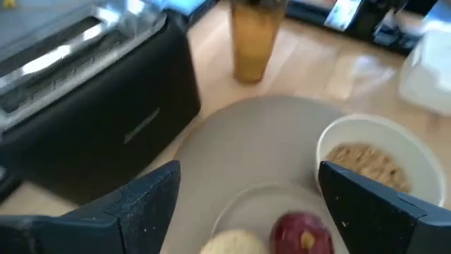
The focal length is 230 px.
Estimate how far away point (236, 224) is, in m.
0.311
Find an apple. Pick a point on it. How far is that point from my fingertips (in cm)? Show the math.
Where the fingertips would meet: at (248, 169), depth ≈ 11.0 cm
Apple: at (301, 236), depth ≈ 23.3 cm
Forward = object depth - fingertip depth = 23.3 - 11.0 = 12.3 cm
Right of the fingertips ≈ 6.5 cm
Down from the fingertips ≈ 9.1 cm
Straight-line distance = √(forward² + right² + down²) = √(12.3² + 6.5² + 9.1²) = 16.6 cm
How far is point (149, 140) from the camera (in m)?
0.302
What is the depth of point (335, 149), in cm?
34.8
